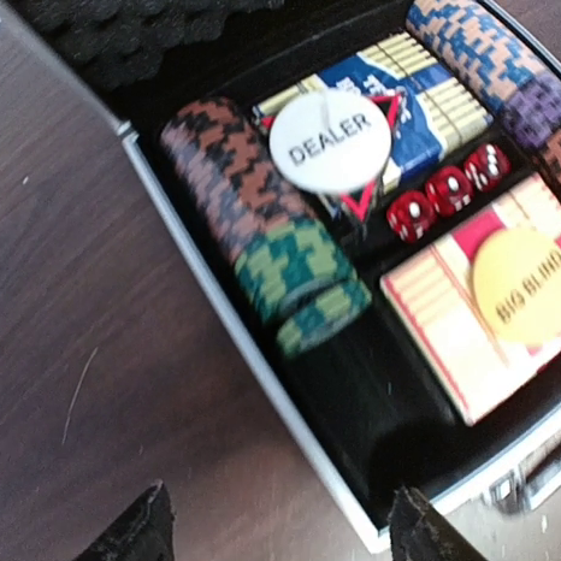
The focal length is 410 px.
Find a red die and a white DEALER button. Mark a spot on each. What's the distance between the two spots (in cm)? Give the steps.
Red die: at (412, 216), depth ≈ 15.9 cm
White DEALER button: at (331, 137), depth ≈ 14.7 cm
Gap across the image ≈ 4.5 cm
Depth gap = 15.9 - 14.7 = 1.2 cm
Total distance = sqrt(gap across the image^2 + depth gap^2) = sqrt(4.5^2 + 1.2^2) = 4.7 cm
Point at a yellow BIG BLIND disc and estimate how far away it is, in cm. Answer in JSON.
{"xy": [524, 283], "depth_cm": 13.8}
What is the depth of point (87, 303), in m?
0.195
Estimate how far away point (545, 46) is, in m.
0.182
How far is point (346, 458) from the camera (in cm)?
14.3
